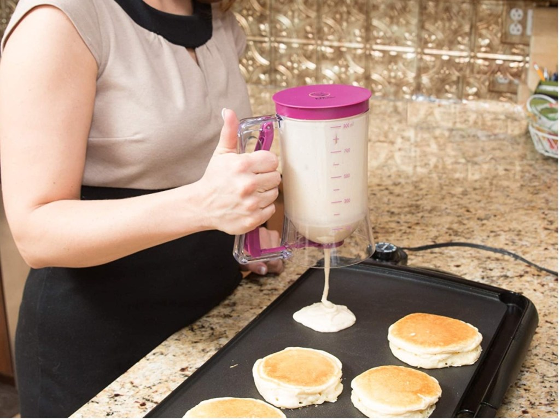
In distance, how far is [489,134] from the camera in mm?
1987

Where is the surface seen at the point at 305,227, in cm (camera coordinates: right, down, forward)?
(3, 2, 85)

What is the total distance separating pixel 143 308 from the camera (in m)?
1.12

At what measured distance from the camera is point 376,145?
194cm

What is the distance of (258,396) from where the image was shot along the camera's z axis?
2.69 ft

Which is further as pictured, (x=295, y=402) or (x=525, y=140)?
(x=525, y=140)

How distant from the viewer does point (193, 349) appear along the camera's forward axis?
103 cm

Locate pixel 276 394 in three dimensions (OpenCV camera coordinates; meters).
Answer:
(0.00, 0.21, 0.80)

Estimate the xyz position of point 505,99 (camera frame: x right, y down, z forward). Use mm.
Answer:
(674, -329, 2119)

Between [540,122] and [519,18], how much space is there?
399mm

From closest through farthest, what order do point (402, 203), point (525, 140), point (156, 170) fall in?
point (156, 170)
point (402, 203)
point (525, 140)

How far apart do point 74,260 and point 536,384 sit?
0.63 m

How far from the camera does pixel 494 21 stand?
204cm

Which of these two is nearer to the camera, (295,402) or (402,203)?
(295,402)

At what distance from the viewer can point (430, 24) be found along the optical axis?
2.10m

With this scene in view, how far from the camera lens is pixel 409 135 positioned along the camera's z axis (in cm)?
201

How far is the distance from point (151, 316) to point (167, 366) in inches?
6.2

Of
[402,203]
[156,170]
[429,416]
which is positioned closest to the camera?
[429,416]

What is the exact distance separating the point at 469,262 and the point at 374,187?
1.47 ft

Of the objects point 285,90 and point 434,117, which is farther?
point 434,117

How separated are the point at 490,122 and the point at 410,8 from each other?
0.41m

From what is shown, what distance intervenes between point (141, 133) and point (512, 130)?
130 centimetres

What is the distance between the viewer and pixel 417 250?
1347 millimetres
